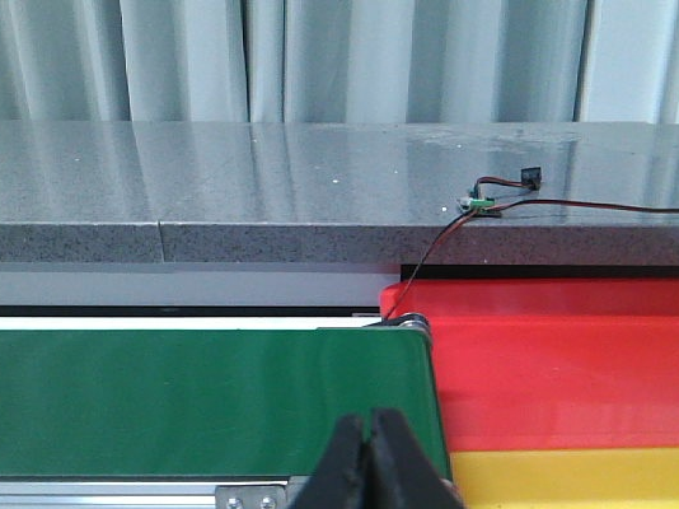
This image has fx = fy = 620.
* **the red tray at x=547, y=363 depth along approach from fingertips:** 14.4 inches
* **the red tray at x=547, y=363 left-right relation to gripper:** right
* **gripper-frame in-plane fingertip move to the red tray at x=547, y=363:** 5.7 inches to the right / 6.5 inches down
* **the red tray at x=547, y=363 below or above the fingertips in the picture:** above
